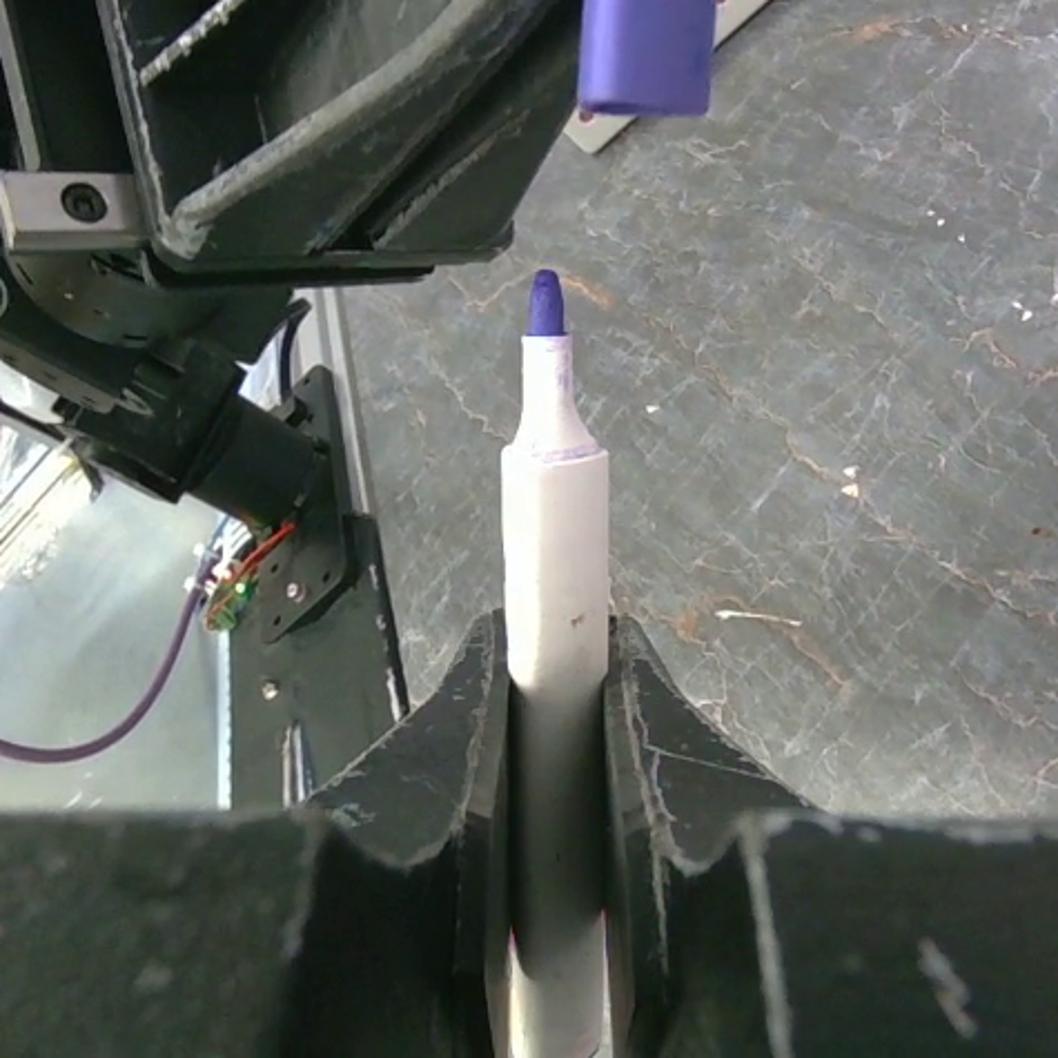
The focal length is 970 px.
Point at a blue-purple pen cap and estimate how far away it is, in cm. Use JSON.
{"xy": [667, 65], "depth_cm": 8.7}
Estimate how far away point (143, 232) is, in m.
0.140
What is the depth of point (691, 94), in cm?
8.9
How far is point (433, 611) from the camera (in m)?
0.445
